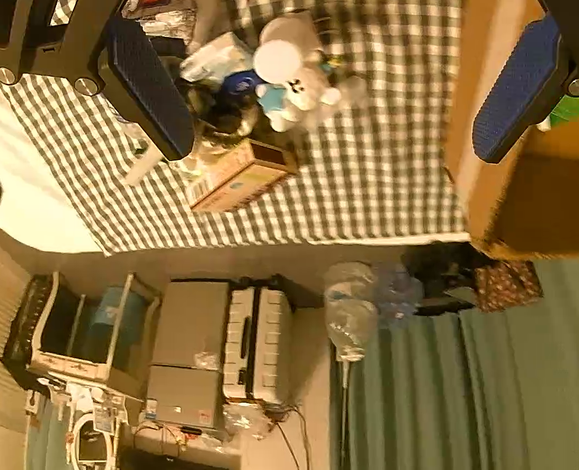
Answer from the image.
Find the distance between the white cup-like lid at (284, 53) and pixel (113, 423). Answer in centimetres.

Measured in 3D, the distance from the white cup-like lid at (284, 53) to pixel (113, 423) is 217.9 centimeters.

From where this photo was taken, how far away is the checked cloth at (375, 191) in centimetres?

The z-distance from the camera to the checked cloth at (375, 191) is 39.2 centimeters.

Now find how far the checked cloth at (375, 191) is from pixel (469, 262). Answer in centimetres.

Taking depth into account, pixel (469, 262) and the checked cloth at (375, 191) are 114.9 centimeters apart.

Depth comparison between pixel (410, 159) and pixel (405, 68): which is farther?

Depth comparison of pixel (410, 159) and pixel (405, 68): the farther is pixel (410, 159).

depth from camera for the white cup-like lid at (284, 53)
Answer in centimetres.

From where the picture was taken, the white cup-like lid at (284, 53) is about 19.2 centimeters away.

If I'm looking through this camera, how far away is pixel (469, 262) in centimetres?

Pixel (469, 262) is at a depth of 131.2 centimeters.

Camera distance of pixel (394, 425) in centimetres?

Seen from the camera, pixel (394, 425) lies at a depth of 162.3 centimeters.

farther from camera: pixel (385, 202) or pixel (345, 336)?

Comparing pixel (345, 336) and pixel (385, 202), the more distant object is pixel (345, 336).

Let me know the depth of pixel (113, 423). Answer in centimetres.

The camera is separated from pixel (113, 423) by 162.8 centimeters.

